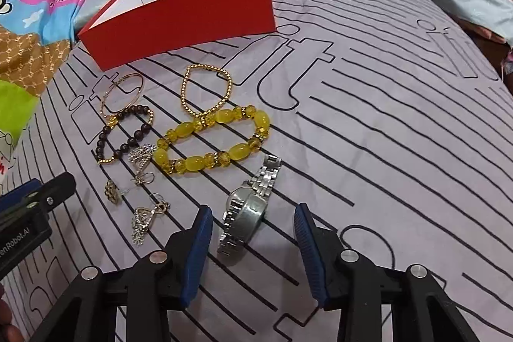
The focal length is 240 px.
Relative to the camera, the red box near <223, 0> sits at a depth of 19 centimetres.
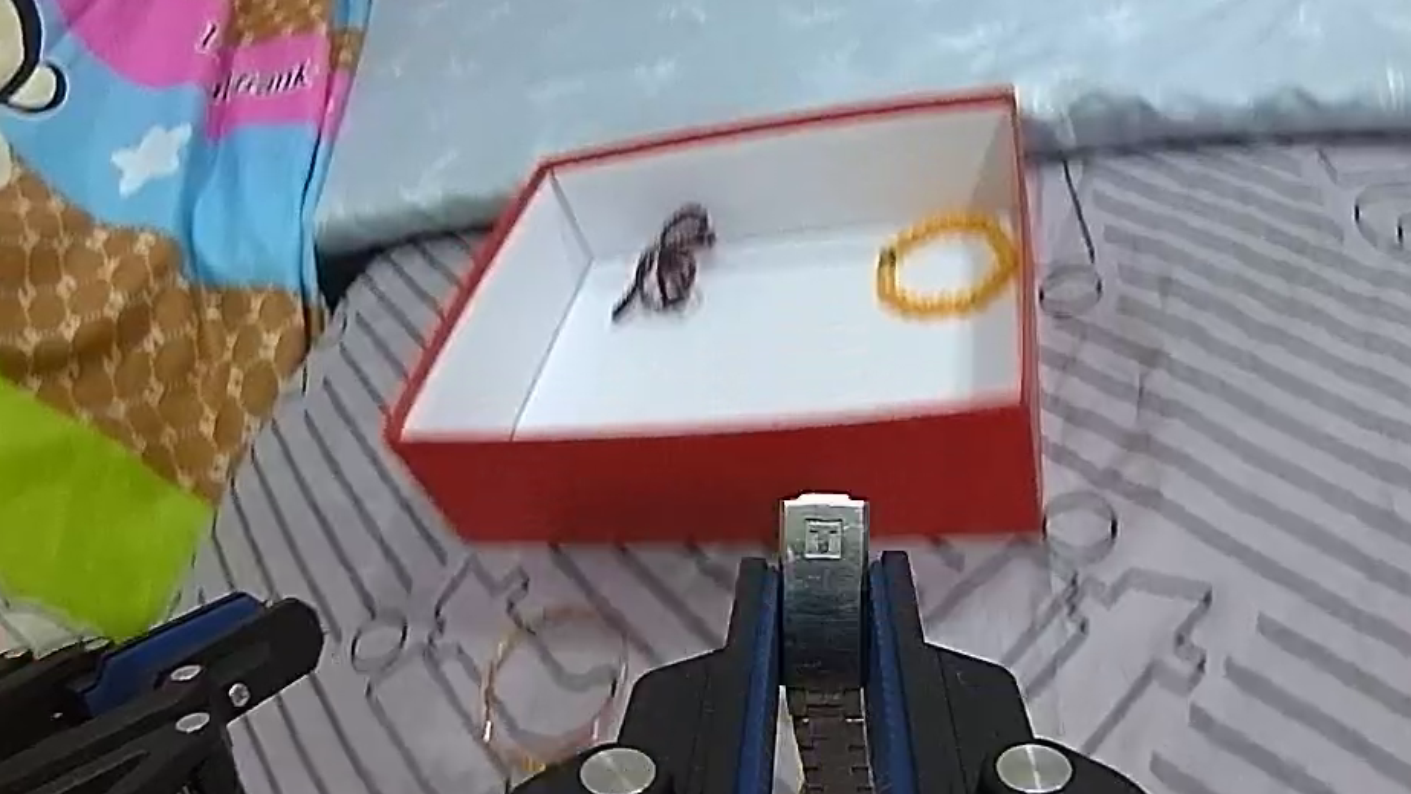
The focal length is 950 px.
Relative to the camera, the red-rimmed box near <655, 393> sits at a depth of 40 centimetres.
